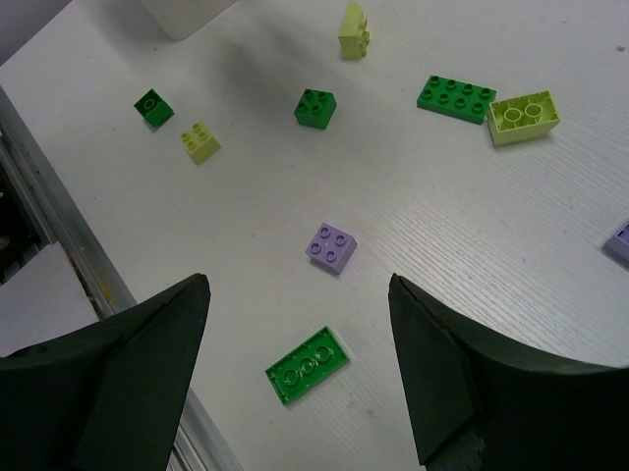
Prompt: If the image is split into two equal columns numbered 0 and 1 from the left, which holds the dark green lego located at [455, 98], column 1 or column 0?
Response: column 1

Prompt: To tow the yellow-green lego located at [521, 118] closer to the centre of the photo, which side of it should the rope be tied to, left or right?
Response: left

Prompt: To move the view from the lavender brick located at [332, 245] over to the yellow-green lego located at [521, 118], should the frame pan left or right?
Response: right

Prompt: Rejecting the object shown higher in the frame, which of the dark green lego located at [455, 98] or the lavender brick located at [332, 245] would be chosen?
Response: the lavender brick

